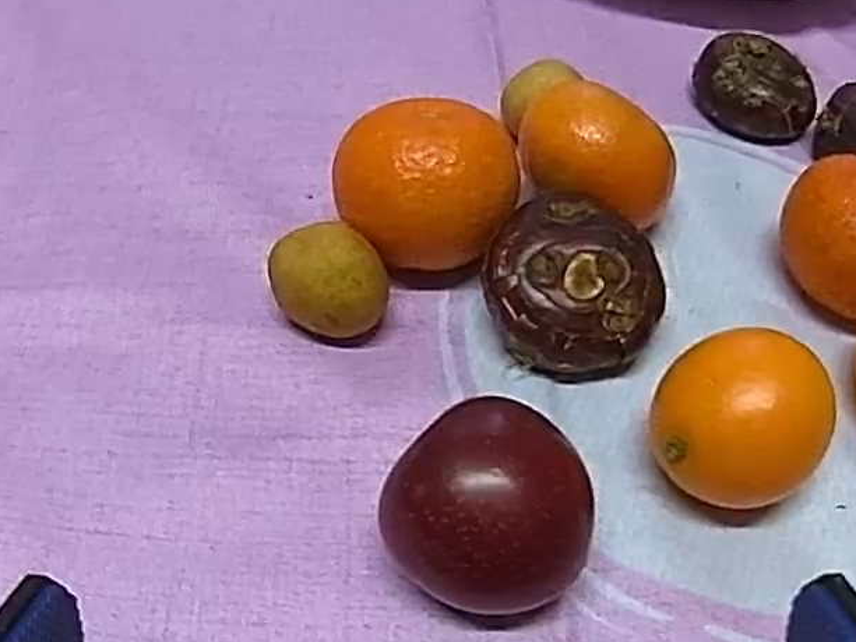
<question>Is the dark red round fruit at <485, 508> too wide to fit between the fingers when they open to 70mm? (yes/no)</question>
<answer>no</answer>
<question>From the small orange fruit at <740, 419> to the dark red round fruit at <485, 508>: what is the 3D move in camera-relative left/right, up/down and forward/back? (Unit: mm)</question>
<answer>left: 50mm; down: 13mm; back: 14mm</answer>
